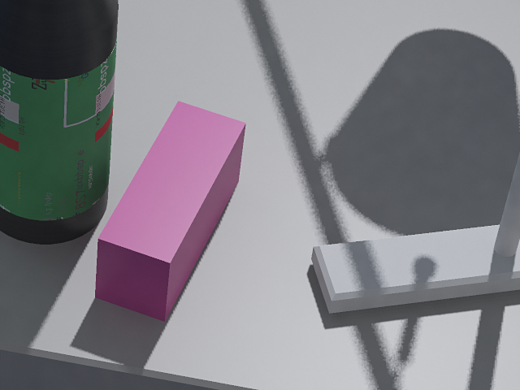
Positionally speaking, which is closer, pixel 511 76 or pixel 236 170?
pixel 236 170

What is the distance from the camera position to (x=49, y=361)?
0.789m

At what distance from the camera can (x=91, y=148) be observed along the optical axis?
796mm

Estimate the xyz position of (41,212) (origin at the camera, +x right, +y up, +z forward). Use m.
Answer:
(-0.090, -0.007, 0.811)

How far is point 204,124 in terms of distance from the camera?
83.2 centimetres

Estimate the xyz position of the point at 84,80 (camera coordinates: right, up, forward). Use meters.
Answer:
(-0.068, 0.044, 0.764)

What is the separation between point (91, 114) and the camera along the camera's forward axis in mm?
781

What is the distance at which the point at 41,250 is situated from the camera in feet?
2.702

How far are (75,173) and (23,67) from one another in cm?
6.3

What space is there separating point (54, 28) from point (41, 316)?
0.414 ft

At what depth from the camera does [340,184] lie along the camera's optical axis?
2.840 ft

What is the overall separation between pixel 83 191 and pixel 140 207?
1.16 inches

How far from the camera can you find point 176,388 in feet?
2.589

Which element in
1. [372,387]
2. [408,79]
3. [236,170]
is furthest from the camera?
[408,79]

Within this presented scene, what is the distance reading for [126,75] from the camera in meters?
0.900

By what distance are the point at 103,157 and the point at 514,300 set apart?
182mm

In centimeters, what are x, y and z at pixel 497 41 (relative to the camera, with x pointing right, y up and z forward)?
(11.3, 7.3, 94.0)

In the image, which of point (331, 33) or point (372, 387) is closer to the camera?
point (372, 387)

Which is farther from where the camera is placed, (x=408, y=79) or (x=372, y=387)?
(x=408, y=79)

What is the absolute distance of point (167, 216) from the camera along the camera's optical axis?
794 mm

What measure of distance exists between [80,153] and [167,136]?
47 mm

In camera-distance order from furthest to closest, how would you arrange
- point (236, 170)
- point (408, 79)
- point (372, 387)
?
point (408, 79) > point (236, 170) > point (372, 387)

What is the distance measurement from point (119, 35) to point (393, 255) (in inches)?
7.20
